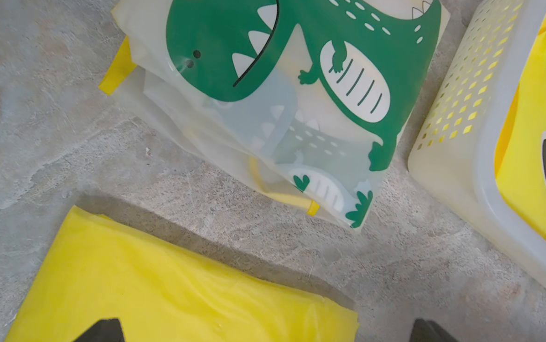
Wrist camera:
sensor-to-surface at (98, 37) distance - 20.4 cm
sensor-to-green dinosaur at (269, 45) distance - 20.2 cm
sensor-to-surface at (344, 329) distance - 26.1 cm
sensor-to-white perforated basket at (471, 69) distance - 25.1 cm
